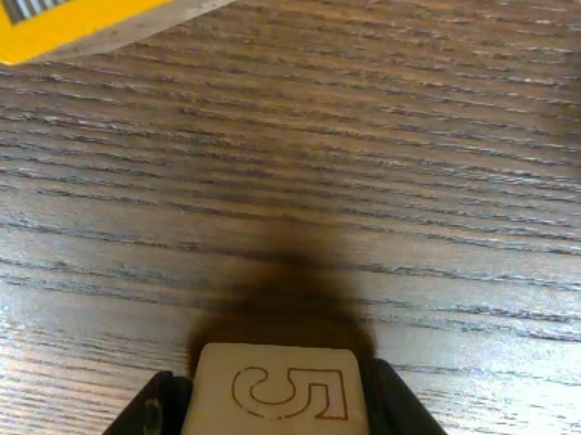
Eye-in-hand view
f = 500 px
distance camera the spot at (295, 94)

8.1 centimetres

how about the spot at (382, 196), is it farther than 5 centimetres from the camera

yes

Given 4.1 centimetres, is the spot at (525, 123) nearer the camera than that?

no

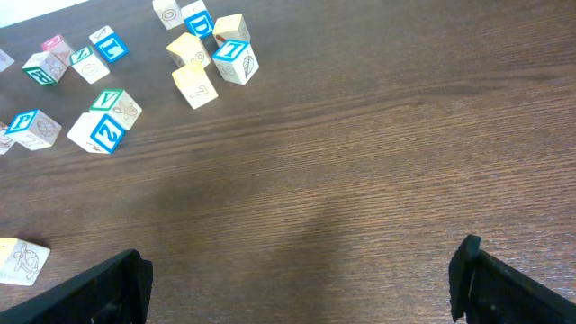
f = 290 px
distance camera the spot at (65, 270)

23.4 centimetres

how about the spot at (261, 33), is it farther than 28 centimetres from the camera

yes

Given 10 centimetres, is the spot at (274, 262) nearer the camera than that?

no

